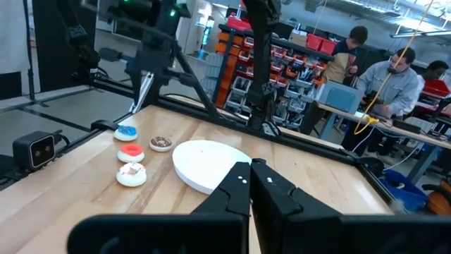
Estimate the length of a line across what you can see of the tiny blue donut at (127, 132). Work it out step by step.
Physical size ≈ 4.9 cm
Edges: (114, 132), (137, 134)
Apparent size = √((137 - 114)² + (134 - 132)²) = 23 px
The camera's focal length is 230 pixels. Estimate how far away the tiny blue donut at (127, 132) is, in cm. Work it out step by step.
Distance from the camera = focal length · physical size / apparent size = 230 · 4.9 / 23 = 49.0 cm
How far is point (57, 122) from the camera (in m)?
2.004
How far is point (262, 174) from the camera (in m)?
0.086
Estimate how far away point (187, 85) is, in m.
0.456
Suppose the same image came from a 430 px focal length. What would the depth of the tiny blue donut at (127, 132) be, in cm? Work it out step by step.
Distance from the camera = focal length · physical size / apparent size = 430 · 4.9 / 23 = 91.6 cm
